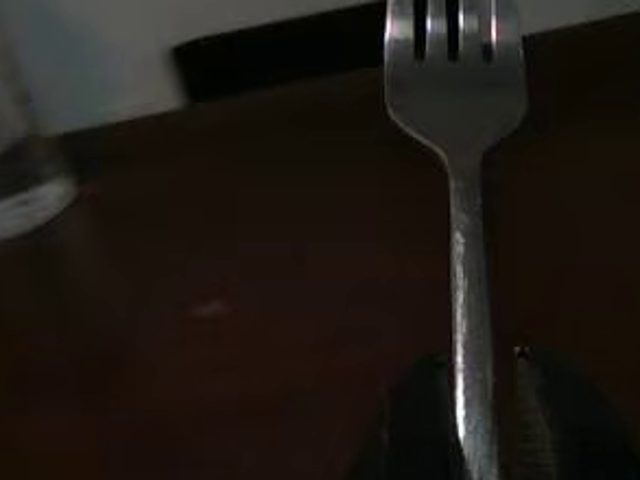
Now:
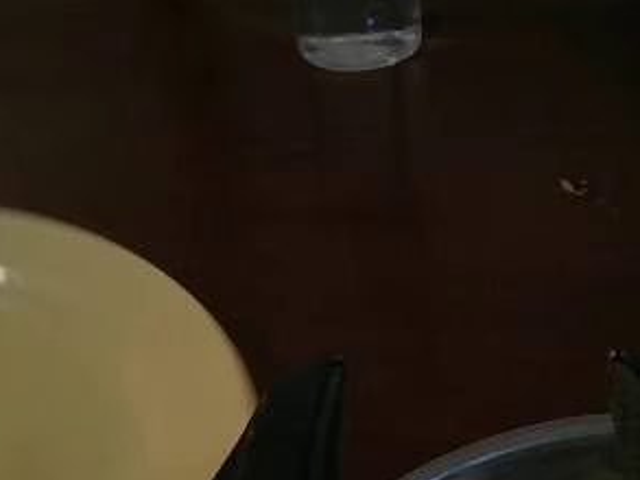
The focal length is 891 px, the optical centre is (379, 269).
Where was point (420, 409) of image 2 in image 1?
out of view
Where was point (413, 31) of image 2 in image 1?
[57, 186]
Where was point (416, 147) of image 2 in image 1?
[66, 294]
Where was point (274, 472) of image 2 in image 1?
on the gripper
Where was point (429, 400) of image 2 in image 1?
out of view
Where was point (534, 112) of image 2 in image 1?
[177, 234]
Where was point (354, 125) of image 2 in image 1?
[7, 287]
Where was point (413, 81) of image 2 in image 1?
[68, 234]
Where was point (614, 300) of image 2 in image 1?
[244, 391]
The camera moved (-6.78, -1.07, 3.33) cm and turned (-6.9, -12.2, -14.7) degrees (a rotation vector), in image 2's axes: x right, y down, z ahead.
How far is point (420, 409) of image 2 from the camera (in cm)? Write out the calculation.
In image 1: out of view, so can't triangulate
Estimated depth ≈ 28.2 cm
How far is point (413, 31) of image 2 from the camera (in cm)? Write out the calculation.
In image 1: (57, 186)
Lens distortion: small
Corrected for the turn = (57, 186) rotated by (6.9, 12.2, 14.7) degrees = (296, 30)
Disparity in x = 296 - 413 = -117 px
Pixels from centre = 296 - 379 = -83 px
Depth = (focal length * move right - pixels from centre * move ahead) / disparity = (891 * (-6.78) - (-83) * 3.33) / (-117) = (-6040.98 - (-276.39)) / (-117) = -5764.59 / (-117) = 49.3 cm
